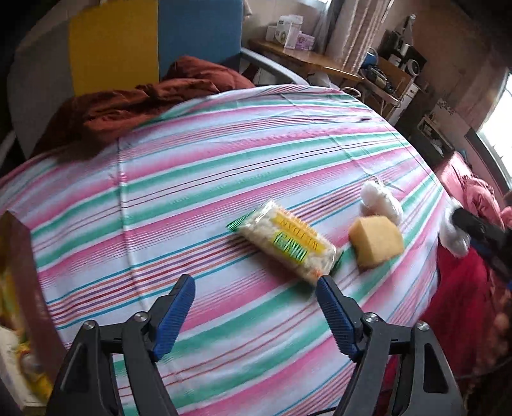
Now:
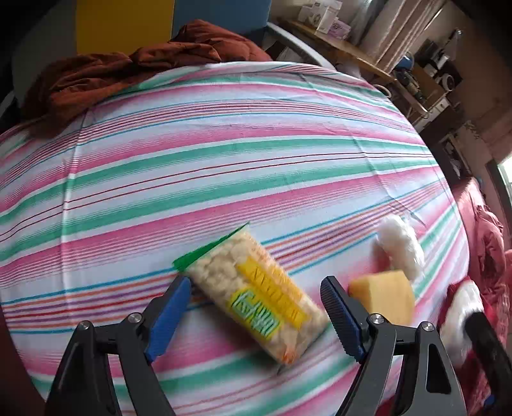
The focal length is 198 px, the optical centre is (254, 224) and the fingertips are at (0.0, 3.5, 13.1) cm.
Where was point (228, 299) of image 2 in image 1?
[270, 240]
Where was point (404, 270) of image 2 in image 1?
[387, 217]
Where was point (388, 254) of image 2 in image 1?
[372, 210]
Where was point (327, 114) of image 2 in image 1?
[307, 122]
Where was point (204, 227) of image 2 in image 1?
[240, 205]
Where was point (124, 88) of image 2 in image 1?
[150, 118]
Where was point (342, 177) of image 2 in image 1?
[327, 164]
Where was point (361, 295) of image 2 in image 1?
[358, 236]
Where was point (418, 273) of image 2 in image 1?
[401, 219]
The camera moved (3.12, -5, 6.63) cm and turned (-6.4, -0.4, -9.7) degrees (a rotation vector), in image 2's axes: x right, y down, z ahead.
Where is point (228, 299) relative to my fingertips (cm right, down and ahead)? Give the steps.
Match in image 1: (270, 240)
Lens distortion: small
With the camera's turn undone = (270, 240) rotated by (6.4, 0.4, 9.7) degrees = (270, 221)
Disparity in y = 221 - 299 = -78 px
Pixels from centre = 221 - 224 = -3 px
Depth = (focal length * move down - pixels from centre * move ahead) / disparity = (198 * (-5) - (-3) * 6.63) / (-78) = (-990 - (-19.89)) / (-78) = -970.11 / (-78) = 12.4 cm
Right of the camera: about -1.8 cm
Down from the camera: about 5.0 cm
Offset = (right, down, depth) - fingertips = (-1.8, 5.0, 12.4) - (0.0, 3.5, 13.1) = (-1.8, 1.5, -0.7) cm
Between the fingers? maybe
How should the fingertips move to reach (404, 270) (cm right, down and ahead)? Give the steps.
Match in image 1: (387, 217)
Lens distortion: too large to triangulate
Estimated depth: about 15.8 cm
Right of the camera: about 15.6 cm
Down from the camera: about 4.8 cm
Offset = (right, down, depth) - fingertips = (15.6, 4.8, 15.8) - (0.0, 3.5, 13.1) = (15.6, 1.3, 2.7) cm
Between the fingers? no
